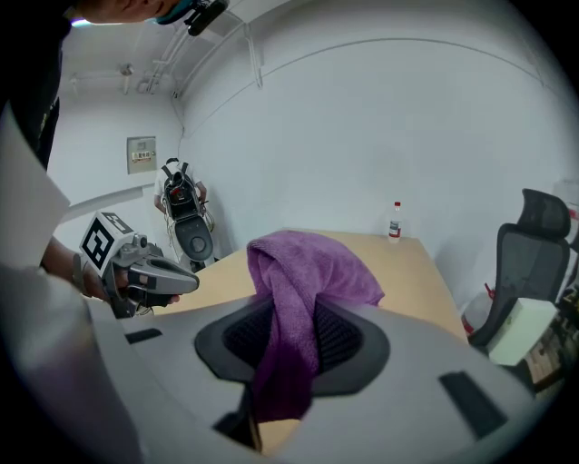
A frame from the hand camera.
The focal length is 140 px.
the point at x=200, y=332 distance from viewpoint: 4.3 cm
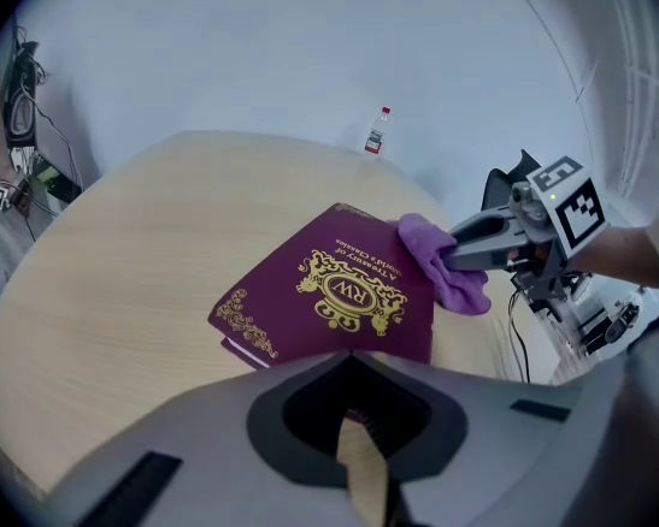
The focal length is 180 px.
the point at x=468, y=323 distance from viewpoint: 21.1 cm
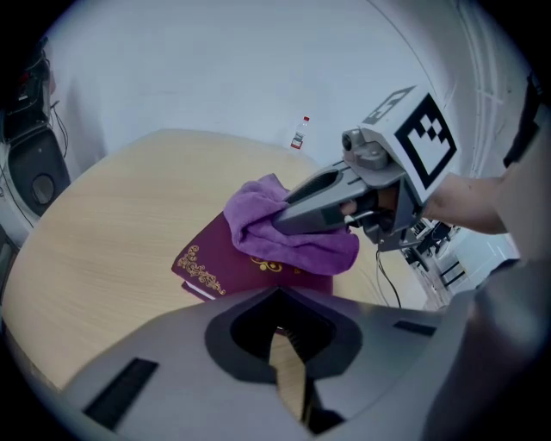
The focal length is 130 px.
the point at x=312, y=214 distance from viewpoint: 11.6 cm
